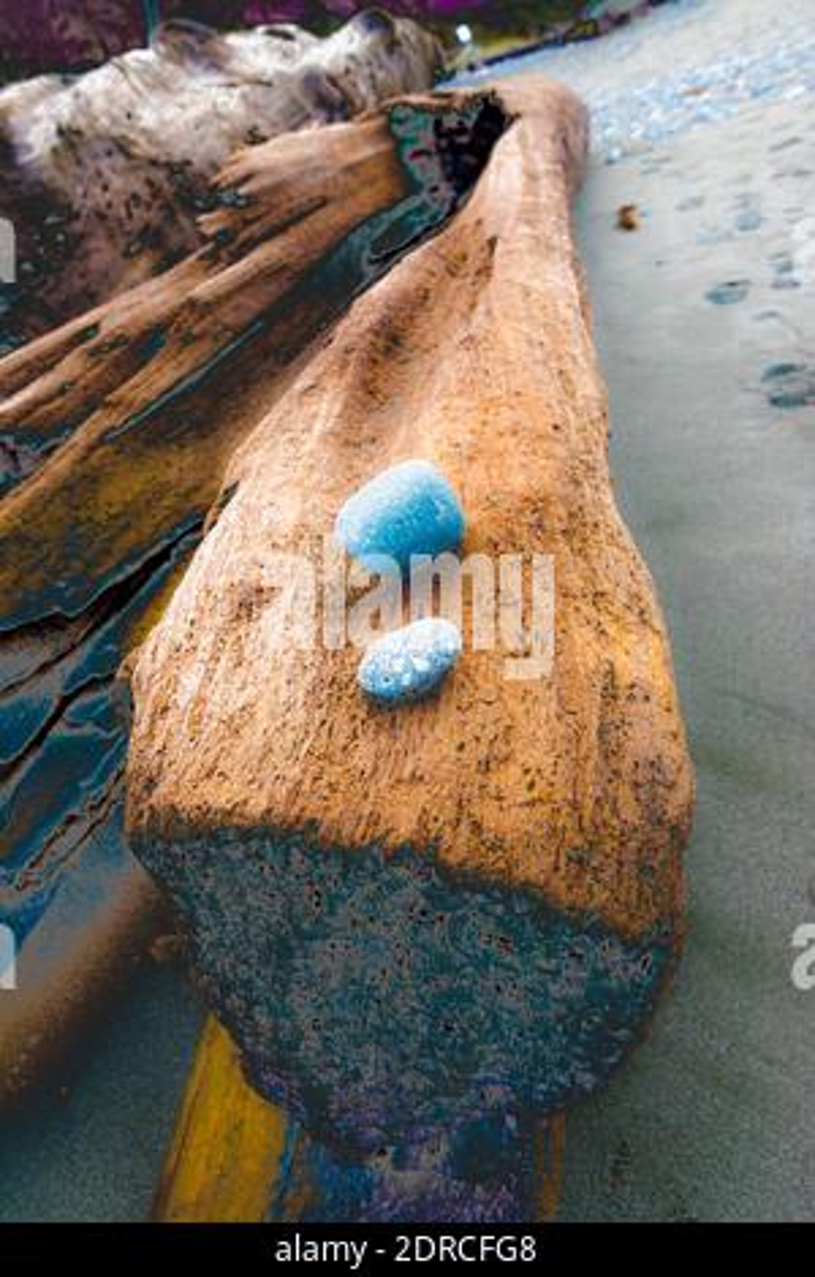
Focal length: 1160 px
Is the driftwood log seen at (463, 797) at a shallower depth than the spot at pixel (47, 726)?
Yes
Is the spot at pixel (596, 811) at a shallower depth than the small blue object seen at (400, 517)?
Yes
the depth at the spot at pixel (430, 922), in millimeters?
620 millimeters
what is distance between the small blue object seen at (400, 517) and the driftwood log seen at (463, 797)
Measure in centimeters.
21.2 centimeters
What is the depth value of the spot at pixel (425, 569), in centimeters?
78.1 centimeters
